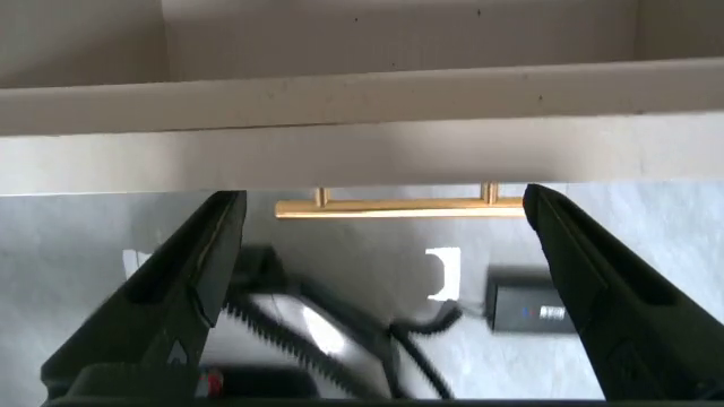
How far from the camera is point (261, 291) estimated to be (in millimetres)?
454

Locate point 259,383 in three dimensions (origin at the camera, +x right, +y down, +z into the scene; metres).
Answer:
(-0.136, 0.243, 0.492)

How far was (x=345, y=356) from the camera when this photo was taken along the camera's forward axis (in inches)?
18.07

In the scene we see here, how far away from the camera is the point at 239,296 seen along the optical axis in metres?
0.445

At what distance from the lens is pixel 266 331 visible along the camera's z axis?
0.454m

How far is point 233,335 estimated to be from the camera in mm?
460

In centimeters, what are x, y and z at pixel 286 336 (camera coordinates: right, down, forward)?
(-9.2, 16.5, 45.5)

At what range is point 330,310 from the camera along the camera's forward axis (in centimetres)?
46.7

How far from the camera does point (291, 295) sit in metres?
0.458

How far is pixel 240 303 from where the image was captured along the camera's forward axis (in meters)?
0.447

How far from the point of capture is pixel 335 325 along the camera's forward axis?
1.518 ft

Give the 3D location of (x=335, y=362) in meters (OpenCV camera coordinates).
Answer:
(-0.032, 0.198, 0.456)
